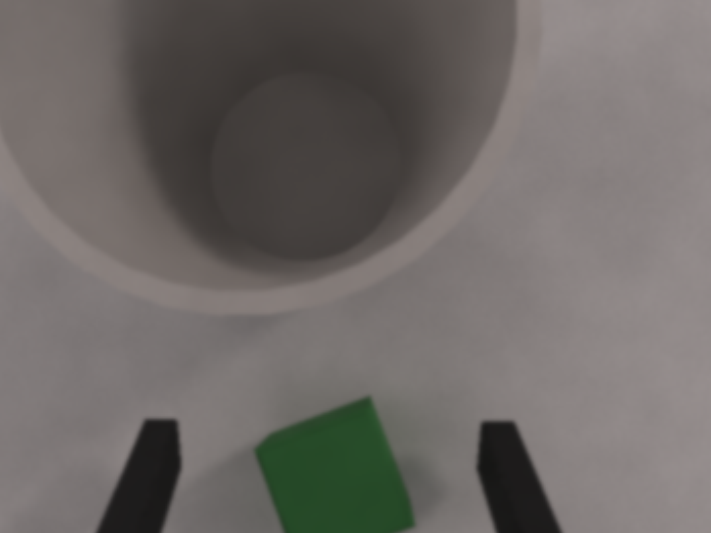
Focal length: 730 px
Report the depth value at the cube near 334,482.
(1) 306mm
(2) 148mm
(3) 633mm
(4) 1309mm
2
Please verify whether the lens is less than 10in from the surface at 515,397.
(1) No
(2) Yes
2
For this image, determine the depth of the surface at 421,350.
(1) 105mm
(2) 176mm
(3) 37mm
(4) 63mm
2
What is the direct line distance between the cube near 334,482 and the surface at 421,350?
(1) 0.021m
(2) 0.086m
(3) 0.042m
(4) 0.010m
3
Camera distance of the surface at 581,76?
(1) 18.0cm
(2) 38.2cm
1
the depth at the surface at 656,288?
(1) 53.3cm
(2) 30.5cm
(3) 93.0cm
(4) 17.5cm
4
